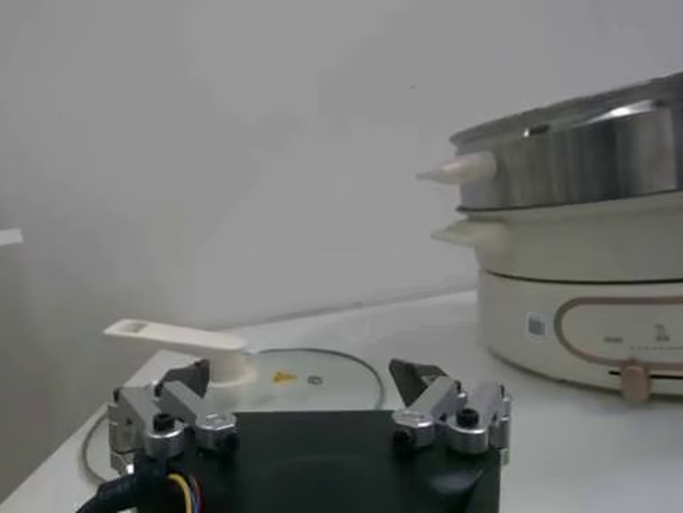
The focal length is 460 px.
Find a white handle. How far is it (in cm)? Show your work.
Position in the image: (470, 167)
Opposite edges: (420, 178), (495, 163)
Apparent span = sqrt((495 - 420)**2 + (178 - 163)**2) = 76 px
Real span ~ 6.8 cm
Depth = focal length * real span / apparent span = 460 * 6.8 / 76 = 41.2 cm
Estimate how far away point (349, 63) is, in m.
0.71
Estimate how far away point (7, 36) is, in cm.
76.3
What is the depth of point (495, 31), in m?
0.68
